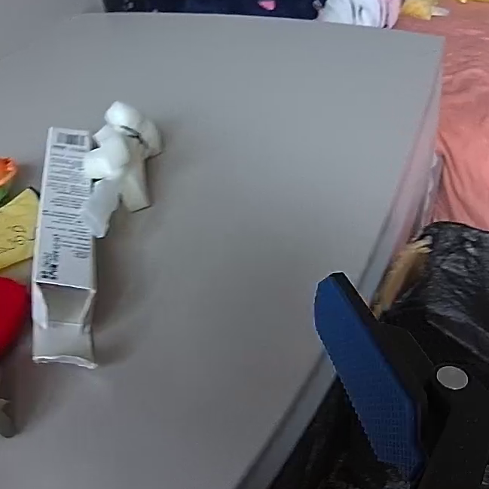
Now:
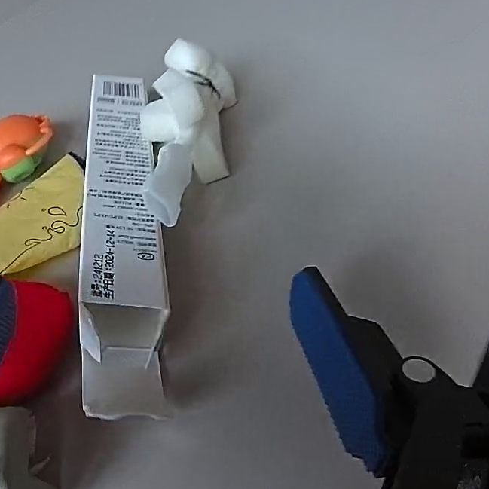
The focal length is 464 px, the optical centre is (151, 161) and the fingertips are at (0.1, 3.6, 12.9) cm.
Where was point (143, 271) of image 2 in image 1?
[79, 265]
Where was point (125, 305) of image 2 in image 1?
[64, 285]
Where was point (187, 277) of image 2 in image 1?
[112, 273]
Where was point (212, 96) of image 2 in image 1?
[138, 146]
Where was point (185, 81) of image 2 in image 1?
[117, 134]
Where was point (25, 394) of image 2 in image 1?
out of view
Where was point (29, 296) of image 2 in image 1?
out of view
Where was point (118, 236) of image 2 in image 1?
[62, 242]
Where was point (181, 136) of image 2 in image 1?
[111, 175]
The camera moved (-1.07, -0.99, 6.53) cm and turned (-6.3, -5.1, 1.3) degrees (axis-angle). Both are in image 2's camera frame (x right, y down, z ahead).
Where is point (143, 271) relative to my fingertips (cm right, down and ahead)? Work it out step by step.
Same point in image 1: (79, 265)
Lens distortion: small
With the camera's turn undone = (79, 265) rotated by (6.3, 5.1, -1.3) degrees = (124, 213)
Disparity in y = 213 - 271 = -58 px
Pixels from centre = 213 - 161 = 52 px
Depth = (focal length * move down - pixels from centre * move ahead) / disparity = (464 * (-0.99) - 52 * 6.53) / (-58) = (-459.36 - 339.56) / (-58) = -798.92 / (-58) = 13.8 cm
Right of the camera = (x - centre x) * depth / focal length = (143 - 151) * 13.8 / 464 = -0.2 cm
Down from the camera = (y - centre y) * depth / focal length = (271 - 161) * 13.8 / 464 = 3.3 cm
Offset = (right, down, depth) - fingertips = (-0.2, 3.3, 13.8) - (0.1, 3.6, 12.9) = (-0.3, -0.3, 0.9) cm
Between the fingers? maybe
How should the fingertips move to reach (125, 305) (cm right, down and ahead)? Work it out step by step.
Same point in image 1: (64, 285)
Lens distortion: small
With the camera's turn undone = (64, 285) rotated by (6.3, 5.1, -1.3) degrees = (110, 232)
Disparity in y = 232 - 305 = -73 px
Pixels from centre = 232 - 161 = 71 px
Depth = (focal length * move down - pixels from centre * move ahead) / disparity = (464 * (-0.99) - 71 * 6.53) / (-73) = (-459.36 - 463.63) / (-73) = -922.99 / (-73) = 12.6 cm
Right of the camera: about -0.7 cm
Down from the camera: about 4.1 cm
Offset = (right, down, depth) - fingertips = (-0.7, 4.1, 12.6) - (0.1, 3.6, 12.9) = (-0.8, 0.5, -0.3) cm
Between the fingers? yes
